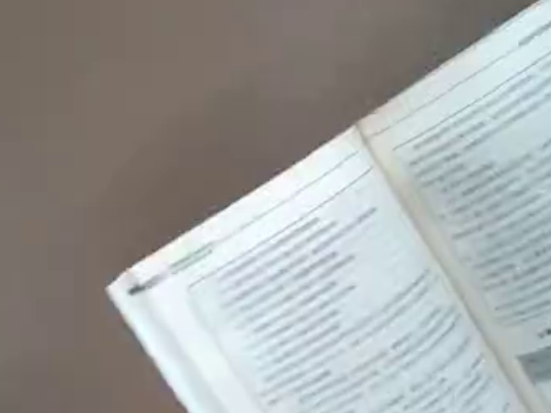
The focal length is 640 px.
Q1. What's the distance to the surface at <44, 327> from the camera position? A rough figure will do.
A1. approximately 342 mm

Q2. Depth reading at the surface at <360, 116>? A rough figure will do.
A2. approximately 365 mm

Q3. What's the distance from my viewpoint to the surface at <5, 379>? A rough figure will do.
A3. approximately 339 mm

